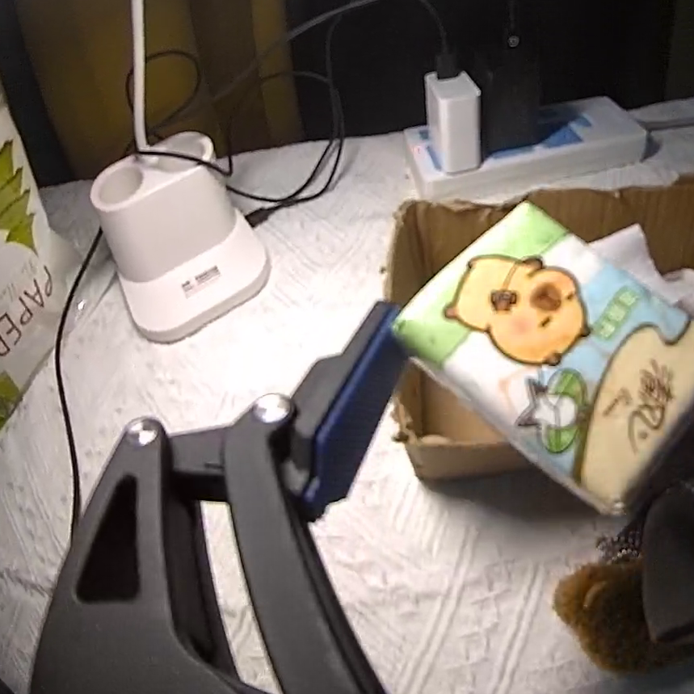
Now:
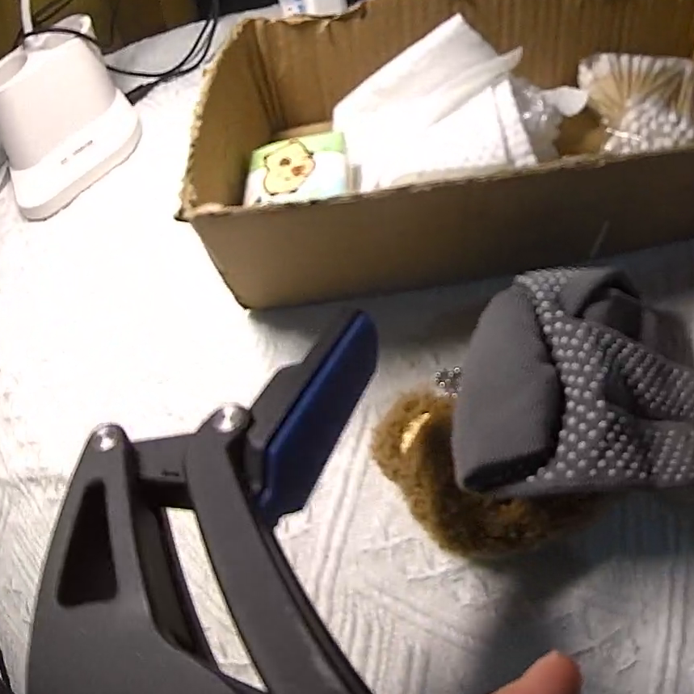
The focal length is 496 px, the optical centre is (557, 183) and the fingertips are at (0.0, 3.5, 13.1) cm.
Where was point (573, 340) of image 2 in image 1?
out of view
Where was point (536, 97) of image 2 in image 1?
[680, 304]
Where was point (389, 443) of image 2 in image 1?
[575, 602]
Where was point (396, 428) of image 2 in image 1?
[581, 592]
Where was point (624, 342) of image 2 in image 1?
out of view
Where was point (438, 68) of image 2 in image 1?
[603, 277]
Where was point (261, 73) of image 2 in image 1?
[418, 249]
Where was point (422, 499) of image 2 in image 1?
[598, 640]
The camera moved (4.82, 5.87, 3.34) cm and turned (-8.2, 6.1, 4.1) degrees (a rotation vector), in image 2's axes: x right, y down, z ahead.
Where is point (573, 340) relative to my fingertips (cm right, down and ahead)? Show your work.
Same point in image 1: out of view, so can't triangulate
Depth by eye ≈ 12.1 cm
Right of the camera ≈ 0.4 cm
Down from the camera ≈ 4.0 cm
Offset = (right, down, depth) − fingertips = (0.4, 4.0, 12.1) − (0.0, 3.5, 13.1) = (0.4, 0.5, -1.0) cm
Would the fingertips close on that exact spot? yes
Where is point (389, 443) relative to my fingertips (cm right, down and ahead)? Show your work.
Same point in image 1: (575, 602)
Lens distortion: too large to triangulate
Depth by eye ≈ 11.9 cm
Right of the camera ≈ -4.7 cm
Down from the camera ≈ 7.3 cm
Offset = (right, down, depth) − fingertips = (-4.7, 7.3, 11.9) − (0.0, 3.5, 13.1) = (-4.7, 3.8, -1.2) cm
Would the fingertips close on that exact spot? no
